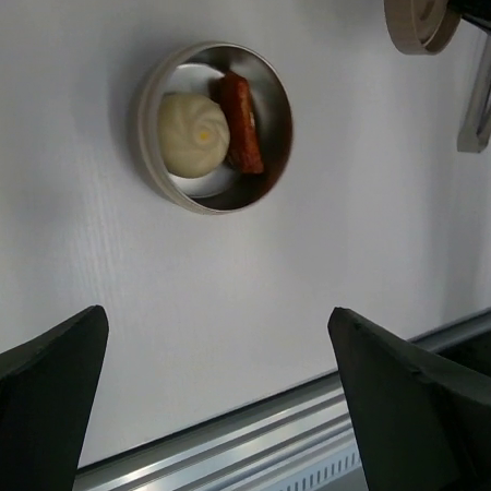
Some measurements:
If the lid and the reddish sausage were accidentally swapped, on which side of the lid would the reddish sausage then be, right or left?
right

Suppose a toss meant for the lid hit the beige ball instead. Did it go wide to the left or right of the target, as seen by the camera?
left

